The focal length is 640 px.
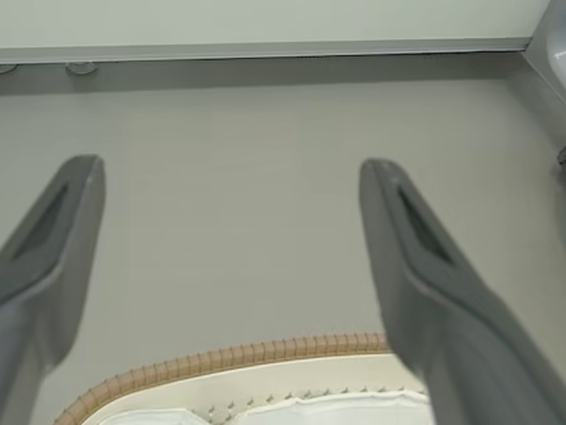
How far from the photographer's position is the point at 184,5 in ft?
2.098

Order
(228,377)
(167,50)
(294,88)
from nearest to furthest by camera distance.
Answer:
(228,377)
(167,50)
(294,88)

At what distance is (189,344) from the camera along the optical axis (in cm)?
54.4

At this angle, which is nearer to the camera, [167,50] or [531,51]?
[167,50]

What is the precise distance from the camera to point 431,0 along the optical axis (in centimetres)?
72.5

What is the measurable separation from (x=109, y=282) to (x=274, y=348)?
232mm

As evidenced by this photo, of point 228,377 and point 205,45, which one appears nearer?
point 228,377

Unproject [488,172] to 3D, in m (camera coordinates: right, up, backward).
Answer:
(0.231, 0.048, -0.753)

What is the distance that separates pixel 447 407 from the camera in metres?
0.080

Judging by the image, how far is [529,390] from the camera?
0.073 meters

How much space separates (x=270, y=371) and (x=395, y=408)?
97 mm

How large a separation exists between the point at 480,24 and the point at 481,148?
149 mm

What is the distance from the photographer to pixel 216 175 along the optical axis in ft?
2.210

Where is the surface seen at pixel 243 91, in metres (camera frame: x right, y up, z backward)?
(-0.047, 0.148, -0.767)

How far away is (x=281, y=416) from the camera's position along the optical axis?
42.5cm

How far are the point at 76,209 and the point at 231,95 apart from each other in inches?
26.78

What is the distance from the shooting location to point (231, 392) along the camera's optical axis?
401 millimetres

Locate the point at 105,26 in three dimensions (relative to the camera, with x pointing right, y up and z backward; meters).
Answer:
(-0.181, 0.191, -0.631)

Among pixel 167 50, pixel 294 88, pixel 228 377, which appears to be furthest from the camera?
pixel 294 88

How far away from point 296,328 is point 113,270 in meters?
0.169

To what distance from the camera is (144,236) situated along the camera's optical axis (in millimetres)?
605

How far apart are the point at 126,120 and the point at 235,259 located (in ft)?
0.707
